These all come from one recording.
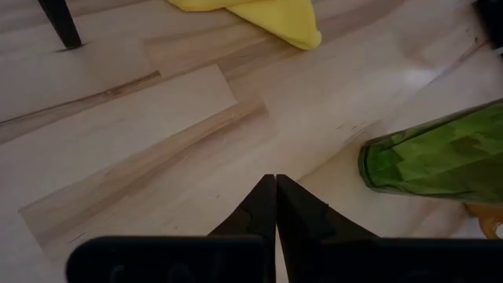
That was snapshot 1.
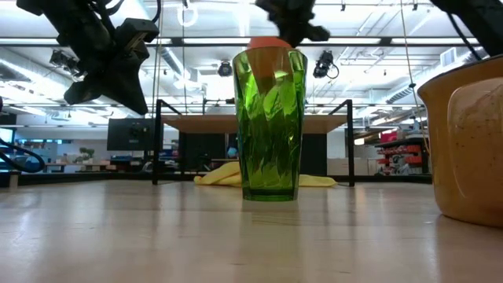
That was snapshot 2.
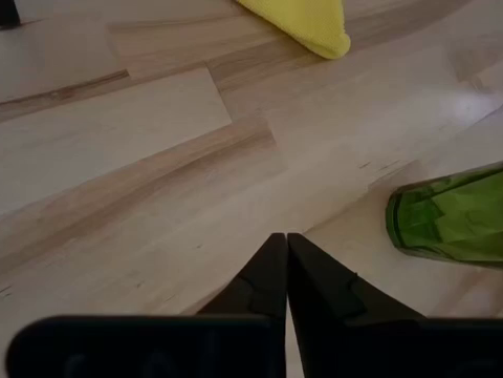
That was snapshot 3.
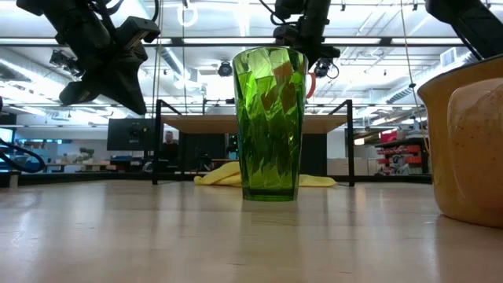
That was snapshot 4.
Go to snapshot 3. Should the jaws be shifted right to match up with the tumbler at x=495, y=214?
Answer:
yes
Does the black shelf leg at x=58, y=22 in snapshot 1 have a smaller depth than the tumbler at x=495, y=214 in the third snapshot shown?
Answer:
yes
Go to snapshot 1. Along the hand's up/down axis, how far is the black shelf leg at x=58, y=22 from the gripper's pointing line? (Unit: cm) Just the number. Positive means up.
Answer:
+7.3
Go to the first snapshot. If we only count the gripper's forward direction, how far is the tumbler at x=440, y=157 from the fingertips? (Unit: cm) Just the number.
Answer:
9.3
